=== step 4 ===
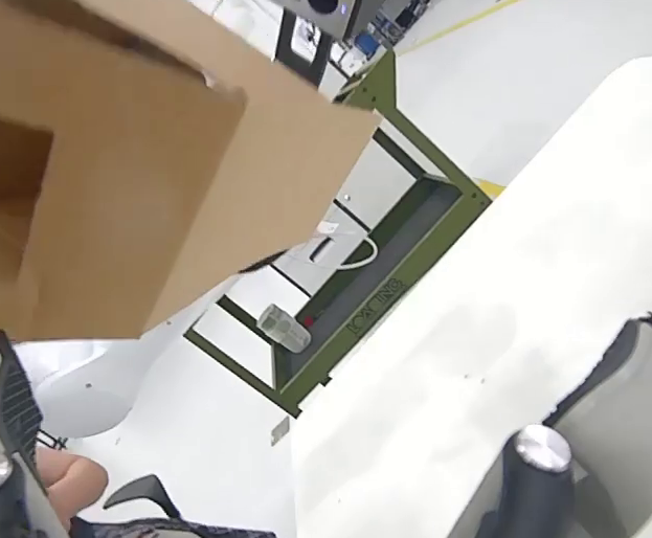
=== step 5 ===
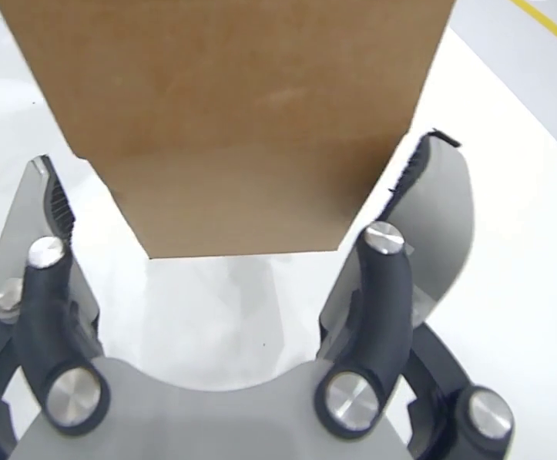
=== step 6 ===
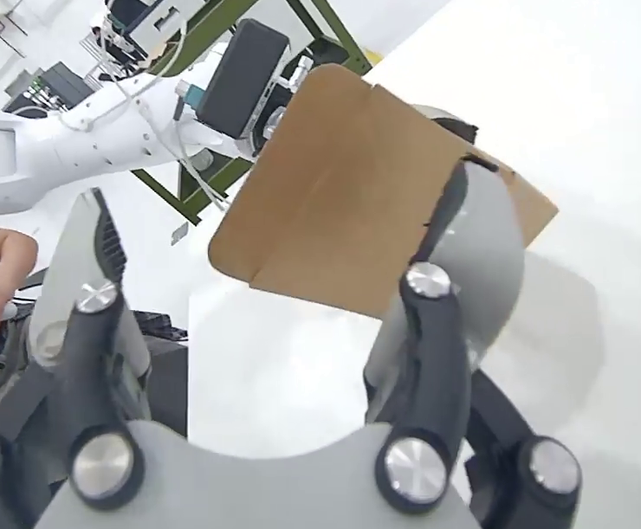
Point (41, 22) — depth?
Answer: 4.570 meters
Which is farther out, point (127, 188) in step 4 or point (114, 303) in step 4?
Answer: Point (114, 303) in step 4
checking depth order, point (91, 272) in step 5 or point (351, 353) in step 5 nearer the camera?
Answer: Point (351, 353) in step 5
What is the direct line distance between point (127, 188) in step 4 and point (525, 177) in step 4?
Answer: 0.533 meters
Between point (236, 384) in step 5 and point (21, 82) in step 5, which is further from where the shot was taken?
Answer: Point (21, 82) in step 5
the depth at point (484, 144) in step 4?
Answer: 2.409 meters
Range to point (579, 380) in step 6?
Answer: 0.253 meters
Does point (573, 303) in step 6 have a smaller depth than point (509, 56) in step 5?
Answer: Yes
